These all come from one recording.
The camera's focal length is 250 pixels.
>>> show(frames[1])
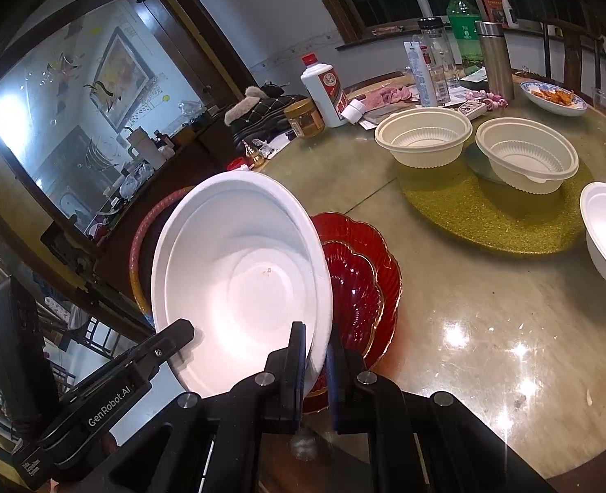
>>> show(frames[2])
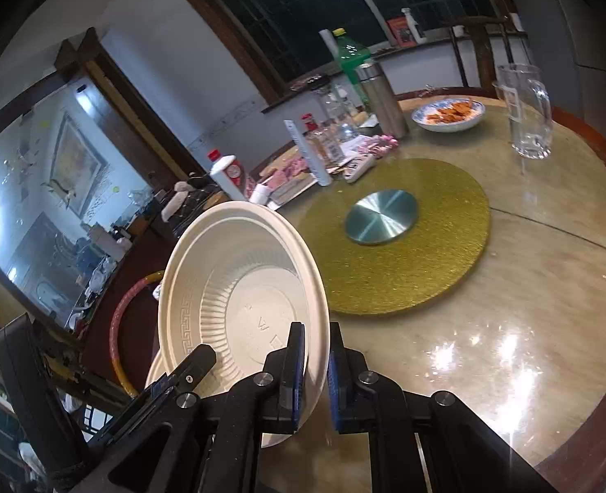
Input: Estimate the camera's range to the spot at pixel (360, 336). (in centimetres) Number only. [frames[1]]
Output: 17.8
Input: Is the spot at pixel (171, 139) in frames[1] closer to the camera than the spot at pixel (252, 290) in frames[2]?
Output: no
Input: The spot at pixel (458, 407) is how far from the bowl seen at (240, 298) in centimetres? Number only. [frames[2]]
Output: 15.9
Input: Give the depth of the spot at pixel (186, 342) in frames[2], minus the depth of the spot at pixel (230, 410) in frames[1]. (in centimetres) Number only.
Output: 10.6
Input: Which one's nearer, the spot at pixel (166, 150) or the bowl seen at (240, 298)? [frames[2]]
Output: bowl seen at (240, 298)
